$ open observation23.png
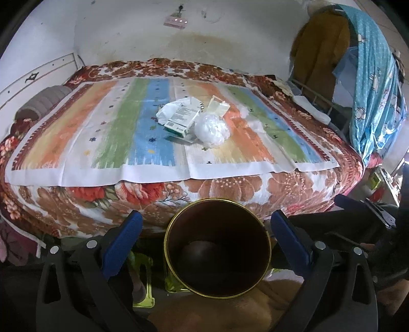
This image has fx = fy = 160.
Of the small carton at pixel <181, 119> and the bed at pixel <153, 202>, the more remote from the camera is the small carton.
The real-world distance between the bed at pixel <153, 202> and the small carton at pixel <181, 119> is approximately 24.5 centimeters.
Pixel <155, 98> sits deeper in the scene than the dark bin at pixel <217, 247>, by 11.5 centimeters.
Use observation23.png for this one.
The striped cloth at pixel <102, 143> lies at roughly 37.1 centimeters from the camera.
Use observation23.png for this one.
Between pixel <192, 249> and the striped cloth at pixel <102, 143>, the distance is 45.8 centimeters.
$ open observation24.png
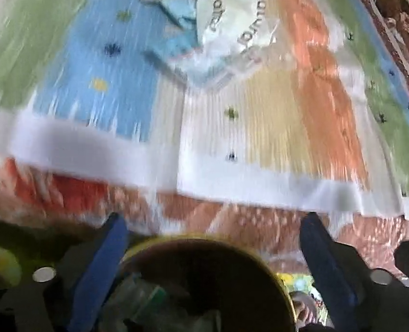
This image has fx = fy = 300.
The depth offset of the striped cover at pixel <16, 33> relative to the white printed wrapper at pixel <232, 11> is -8.3 centimeters.
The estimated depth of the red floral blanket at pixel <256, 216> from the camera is 29.8 centimeters.
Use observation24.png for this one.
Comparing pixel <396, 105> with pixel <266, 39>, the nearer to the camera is pixel <266, 39>.
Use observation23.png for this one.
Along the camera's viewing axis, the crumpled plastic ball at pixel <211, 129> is 41.6 centimeters out.
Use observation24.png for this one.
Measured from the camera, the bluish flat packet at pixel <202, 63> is 34.0 centimeters away.
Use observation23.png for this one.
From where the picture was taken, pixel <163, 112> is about 46.2 centimeters away.
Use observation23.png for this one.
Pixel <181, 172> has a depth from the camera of 35.9 centimeters.
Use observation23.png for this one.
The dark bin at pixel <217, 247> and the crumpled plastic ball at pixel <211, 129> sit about 40.8 centimeters from each other.
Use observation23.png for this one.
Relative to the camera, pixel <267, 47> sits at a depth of 106.6 centimeters.
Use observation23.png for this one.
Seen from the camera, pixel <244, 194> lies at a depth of 40.2 centimeters.
